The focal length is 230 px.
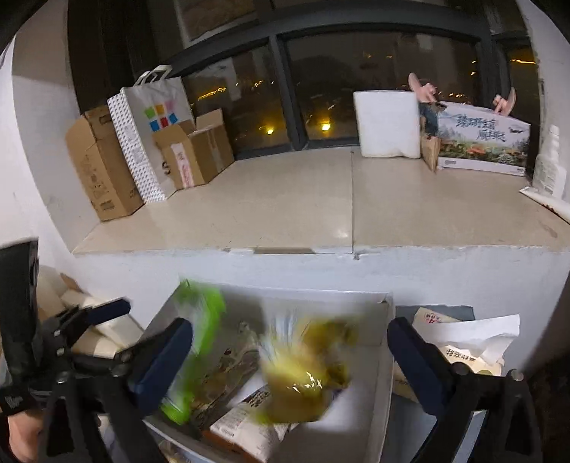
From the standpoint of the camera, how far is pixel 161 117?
638 millimetres

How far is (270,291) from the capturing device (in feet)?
0.90

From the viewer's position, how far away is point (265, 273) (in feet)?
1.15

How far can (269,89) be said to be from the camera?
69.3cm

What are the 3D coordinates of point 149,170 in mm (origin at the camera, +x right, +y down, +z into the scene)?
(-415, -195, 620)

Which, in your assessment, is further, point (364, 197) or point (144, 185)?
point (144, 185)

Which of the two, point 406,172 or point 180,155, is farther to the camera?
point 180,155

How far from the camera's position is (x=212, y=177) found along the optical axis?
70.7 cm

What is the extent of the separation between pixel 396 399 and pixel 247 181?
56.7cm

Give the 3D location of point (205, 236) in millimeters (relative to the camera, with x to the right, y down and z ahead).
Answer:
(-142, 7, 400)

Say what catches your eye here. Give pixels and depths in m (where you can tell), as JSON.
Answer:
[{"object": "green packet", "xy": [198, 331]}, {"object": "printed carton", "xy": [482, 142]}, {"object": "yellow snack bag", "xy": [303, 366]}, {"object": "tissue box", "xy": [463, 355], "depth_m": 0.160}]

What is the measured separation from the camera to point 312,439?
7.51 inches

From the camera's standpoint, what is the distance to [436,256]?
10.14 inches

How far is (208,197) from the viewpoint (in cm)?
57.3

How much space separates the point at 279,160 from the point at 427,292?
572mm

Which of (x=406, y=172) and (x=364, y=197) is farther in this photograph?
(x=406, y=172)

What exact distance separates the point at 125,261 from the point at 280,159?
528mm

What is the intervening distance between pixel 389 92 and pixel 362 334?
530 mm
